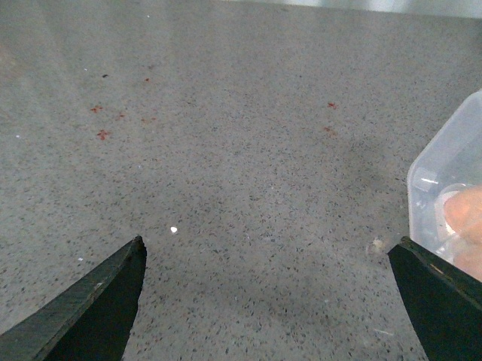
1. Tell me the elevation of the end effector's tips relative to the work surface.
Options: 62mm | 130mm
130mm
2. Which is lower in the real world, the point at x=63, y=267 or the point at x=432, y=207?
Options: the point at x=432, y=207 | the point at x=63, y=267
the point at x=63, y=267
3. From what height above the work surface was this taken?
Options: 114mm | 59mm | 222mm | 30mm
222mm
